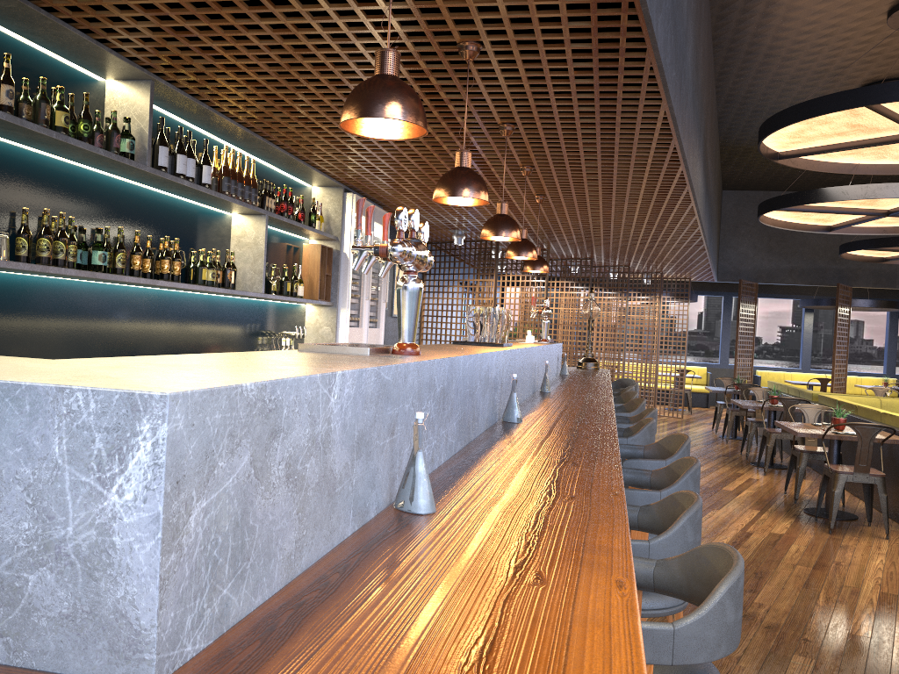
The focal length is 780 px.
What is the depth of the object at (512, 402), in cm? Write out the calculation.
Edge pixels: (516, 375), (507, 422)
Actual size ≈ 20.8 cm
Size in pixels = √((516 − 507)² + (422 − 375)²) = 48 px
Depth = focal length × actual size ÷ size in pixels = 780 × 20.8 ÷ 48 = 338.0 cm
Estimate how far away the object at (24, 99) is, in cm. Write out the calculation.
Edge pixels: (26, 77), (25, 119)
Actual size ≈ 18.1 cm
Size in pixels = √((26 − 25)² + (119 − 77)²) = 42 px
Depth = focal length × actual size ÷ size in pixels = 780 × 18.1 ÷ 42 = 336.1 cm
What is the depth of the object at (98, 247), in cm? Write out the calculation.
Edge pixels: (100, 227), (98, 272)
Actual size ≈ 21.7 cm
Size in pixels = √((100 − 98)² + (272 − 227)²) = 45 px
Depth = focal length × actual size ÷ size in pixels = 780 × 21.7 ÷ 45 = 376.1 cm
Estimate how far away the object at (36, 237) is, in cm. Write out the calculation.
Edge pixels: (40, 215), (33, 263)
Actual size ≈ 21.8 cm
Size in pixels = √((40 − 33)² + (263 − 215)²) = 49 px
Depth = focal length × actual size ÷ size in pixels = 780 × 21.8 ÷ 49 = 347.0 cm
